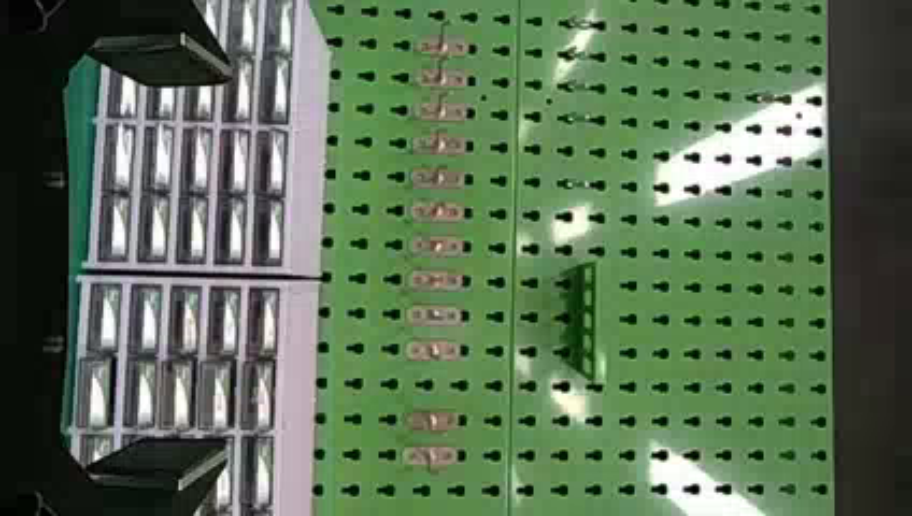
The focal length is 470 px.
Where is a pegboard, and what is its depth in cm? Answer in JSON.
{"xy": [644, 164], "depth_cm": 69.6}
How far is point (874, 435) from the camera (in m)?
0.768
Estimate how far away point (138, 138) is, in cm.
50.9
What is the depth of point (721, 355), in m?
0.697
